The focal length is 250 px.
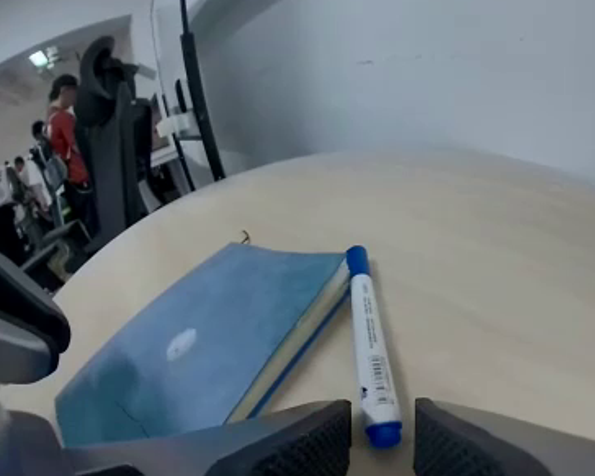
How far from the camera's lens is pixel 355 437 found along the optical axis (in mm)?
99

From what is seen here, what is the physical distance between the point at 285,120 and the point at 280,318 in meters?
1.224

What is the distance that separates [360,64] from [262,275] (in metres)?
0.852

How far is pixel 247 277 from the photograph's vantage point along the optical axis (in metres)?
0.202

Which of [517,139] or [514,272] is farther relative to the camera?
[517,139]

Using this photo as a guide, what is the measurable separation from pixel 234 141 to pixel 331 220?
5.495ft

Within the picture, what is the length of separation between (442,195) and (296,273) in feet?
0.803

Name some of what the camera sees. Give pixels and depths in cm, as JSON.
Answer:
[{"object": "teal notebook", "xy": [206, 341], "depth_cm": 15.3}]

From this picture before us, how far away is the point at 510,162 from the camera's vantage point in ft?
1.377

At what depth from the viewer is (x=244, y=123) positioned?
154.6cm

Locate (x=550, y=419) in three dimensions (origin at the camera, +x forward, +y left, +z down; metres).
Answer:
(0.056, -0.114, 0.086)

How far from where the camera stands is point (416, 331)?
130 mm

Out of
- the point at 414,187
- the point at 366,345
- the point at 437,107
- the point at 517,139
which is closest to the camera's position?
the point at 366,345

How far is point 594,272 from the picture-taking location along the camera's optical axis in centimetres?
11.5

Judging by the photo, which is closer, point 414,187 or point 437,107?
point 414,187

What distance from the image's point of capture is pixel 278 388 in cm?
12.4

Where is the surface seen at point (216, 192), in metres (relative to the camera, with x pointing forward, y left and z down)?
(0.525, 0.165, -0.093)

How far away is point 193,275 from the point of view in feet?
0.764
